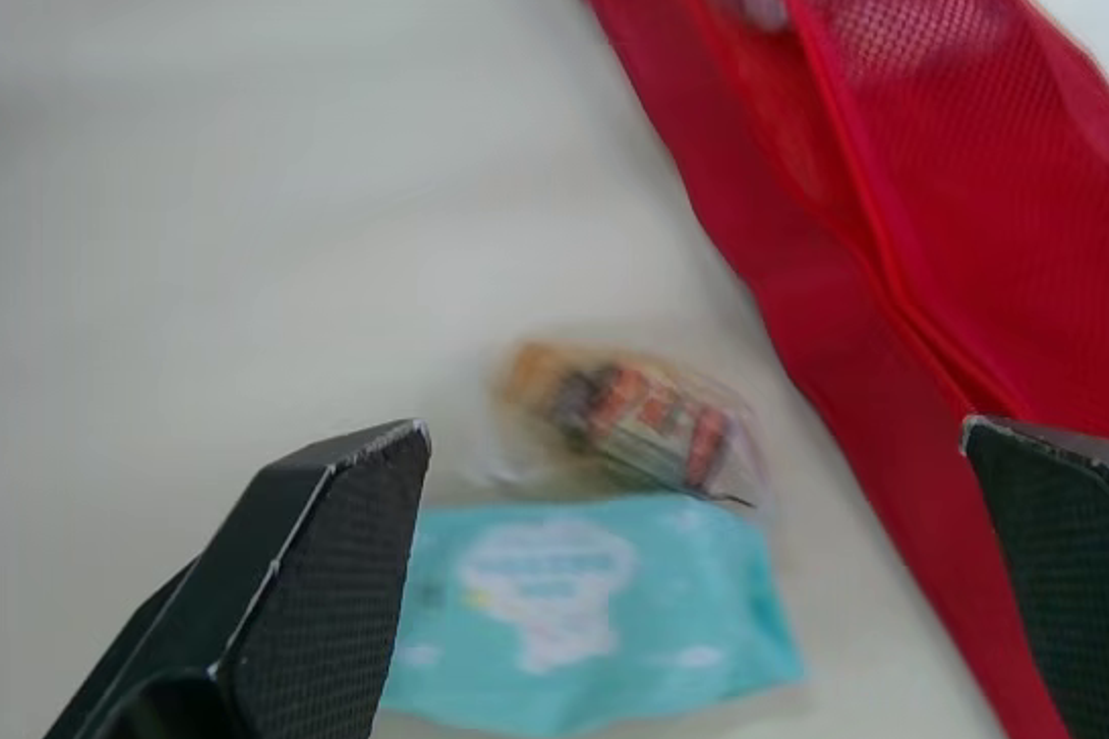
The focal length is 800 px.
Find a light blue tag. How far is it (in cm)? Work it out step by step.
Position in the image: (556, 621)
Edge pixels: (579, 506), (593, 727)
Span in the image = √((593 - 579)² + (727 - 506)²) = 221 px
Actual span ≈ 4.7 cm
Depth = focal length × actual span / span in the image = 800 × 4.7 / 221 = 17.0 cm
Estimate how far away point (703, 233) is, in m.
0.24
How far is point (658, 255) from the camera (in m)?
0.23
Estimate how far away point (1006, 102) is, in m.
0.26
